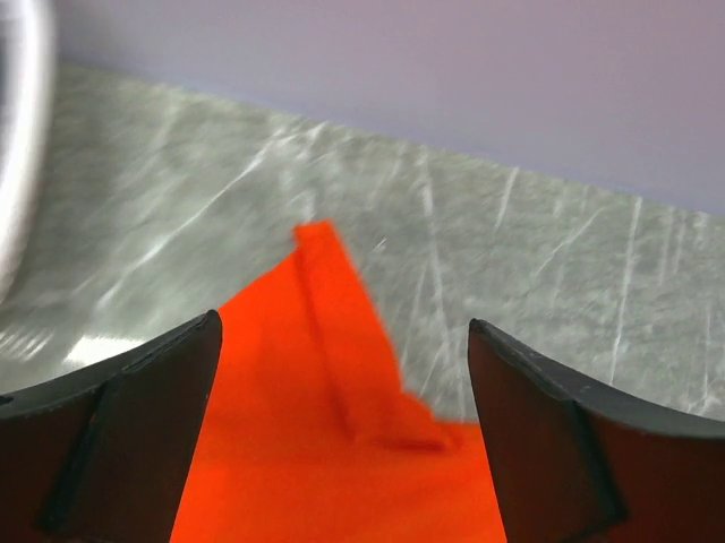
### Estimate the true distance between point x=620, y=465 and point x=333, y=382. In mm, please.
256 millimeters

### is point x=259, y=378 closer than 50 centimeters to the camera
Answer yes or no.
yes

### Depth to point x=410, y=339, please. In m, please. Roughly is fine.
0.33 meters

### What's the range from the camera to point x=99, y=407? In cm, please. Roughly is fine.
8 centimeters

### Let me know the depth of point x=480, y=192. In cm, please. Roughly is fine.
38 centimeters

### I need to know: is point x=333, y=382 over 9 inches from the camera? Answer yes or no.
yes

